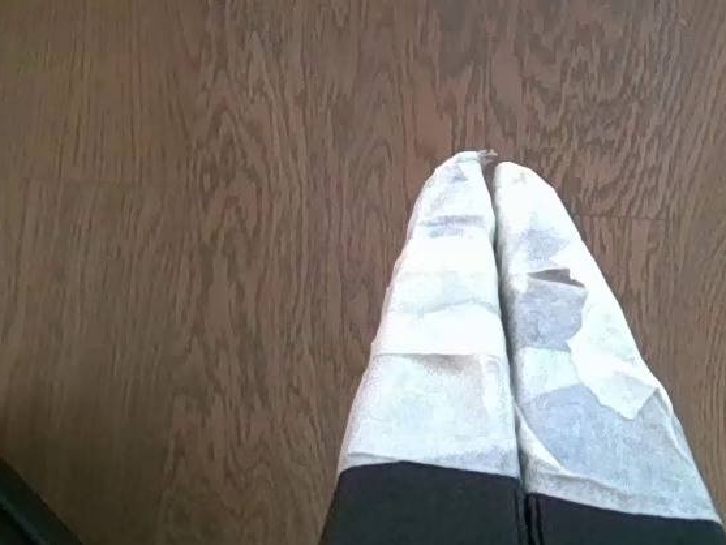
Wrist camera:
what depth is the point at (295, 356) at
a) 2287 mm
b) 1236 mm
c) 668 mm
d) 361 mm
c
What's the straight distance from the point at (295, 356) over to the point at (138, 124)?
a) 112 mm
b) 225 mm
b
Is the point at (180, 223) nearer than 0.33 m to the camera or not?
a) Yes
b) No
b
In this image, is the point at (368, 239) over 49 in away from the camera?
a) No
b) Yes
a
